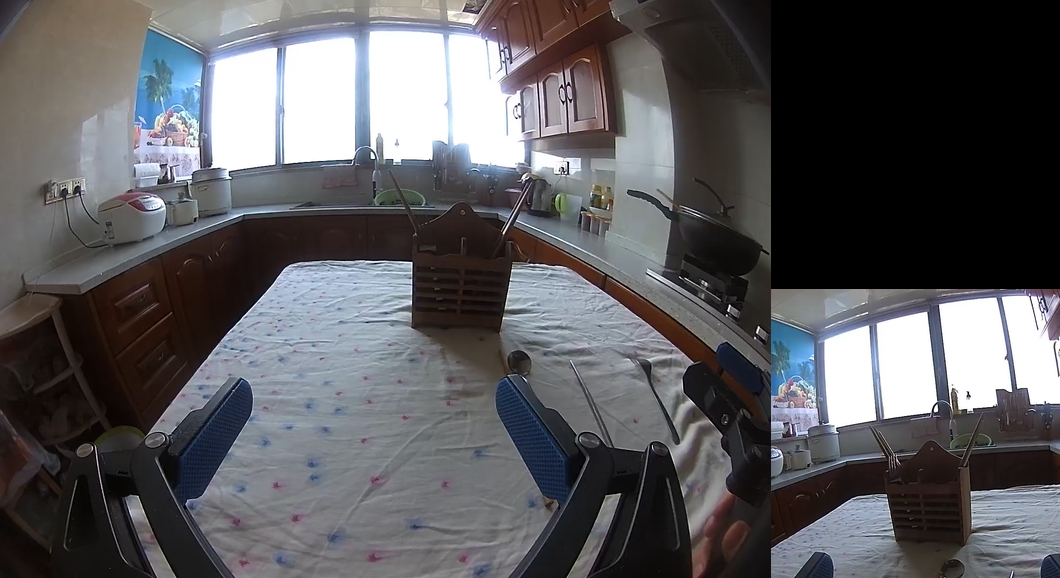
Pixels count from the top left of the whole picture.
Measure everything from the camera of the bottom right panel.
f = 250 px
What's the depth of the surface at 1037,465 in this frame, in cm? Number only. 140.7
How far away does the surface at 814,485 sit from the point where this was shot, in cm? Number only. 144.4
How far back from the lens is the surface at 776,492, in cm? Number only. 113.8
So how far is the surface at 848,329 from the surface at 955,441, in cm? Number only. 178.3
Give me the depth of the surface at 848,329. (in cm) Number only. 258.7
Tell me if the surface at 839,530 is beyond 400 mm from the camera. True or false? true
